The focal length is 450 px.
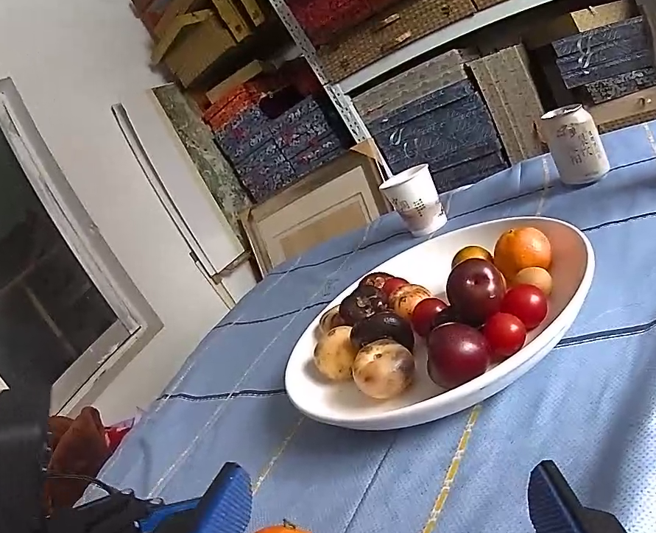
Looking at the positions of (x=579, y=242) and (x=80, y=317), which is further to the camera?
(x=80, y=317)

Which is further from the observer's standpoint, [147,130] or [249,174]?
[249,174]

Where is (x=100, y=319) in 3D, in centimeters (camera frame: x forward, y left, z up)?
(149.4, 82.9, -15.4)

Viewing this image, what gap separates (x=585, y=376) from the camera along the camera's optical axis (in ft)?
0.73

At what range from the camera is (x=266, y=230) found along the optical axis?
1.78 metres

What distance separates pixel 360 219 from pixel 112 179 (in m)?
0.93

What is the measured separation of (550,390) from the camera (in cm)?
23.1

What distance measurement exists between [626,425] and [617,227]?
23.3cm

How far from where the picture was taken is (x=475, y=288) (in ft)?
0.89

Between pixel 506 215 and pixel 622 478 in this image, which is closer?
pixel 622 478

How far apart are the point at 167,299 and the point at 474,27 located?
4.456 feet

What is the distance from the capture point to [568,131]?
446 mm

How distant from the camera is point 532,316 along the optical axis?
268 mm

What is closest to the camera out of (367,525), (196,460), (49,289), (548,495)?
(548,495)

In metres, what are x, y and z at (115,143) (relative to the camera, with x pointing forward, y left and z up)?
(1.571, 0.819, 0.496)

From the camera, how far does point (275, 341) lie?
559 millimetres

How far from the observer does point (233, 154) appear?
6.197 ft

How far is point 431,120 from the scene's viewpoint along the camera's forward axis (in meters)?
1.41

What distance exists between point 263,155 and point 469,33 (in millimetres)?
942

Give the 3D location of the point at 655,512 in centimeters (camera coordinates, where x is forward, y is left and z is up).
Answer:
(12.5, -12.9, -9.3)

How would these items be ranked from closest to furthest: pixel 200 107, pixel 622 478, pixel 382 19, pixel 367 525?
pixel 622 478 < pixel 367 525 < pixel 382 19 < pixel 200 107

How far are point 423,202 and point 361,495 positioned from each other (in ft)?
1.41

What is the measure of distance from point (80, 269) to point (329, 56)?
3.680 feet
